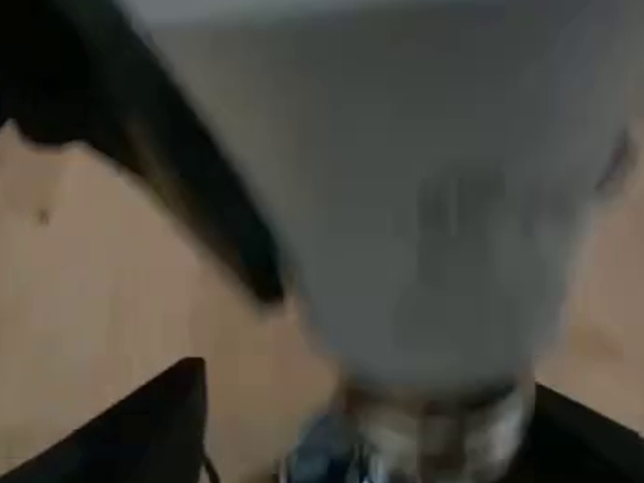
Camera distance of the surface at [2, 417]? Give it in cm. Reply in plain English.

The depth of the surface at [2, 417] is 26.4 centimetres.

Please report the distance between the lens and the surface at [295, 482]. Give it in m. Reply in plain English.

From the viewpoint of this photo, the surface at [295, 482] is 0.251 metres away.

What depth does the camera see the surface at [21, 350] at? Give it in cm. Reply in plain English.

The surface at [21, 350] appears at a camera distance of 28.7 centimetres.

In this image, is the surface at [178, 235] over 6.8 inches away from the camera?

Yes

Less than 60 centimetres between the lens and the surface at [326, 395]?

Yes

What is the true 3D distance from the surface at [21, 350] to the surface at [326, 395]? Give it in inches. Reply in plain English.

The distance from the surface at [21, 350] to the surface at [326, 395] is 6.1 inches.

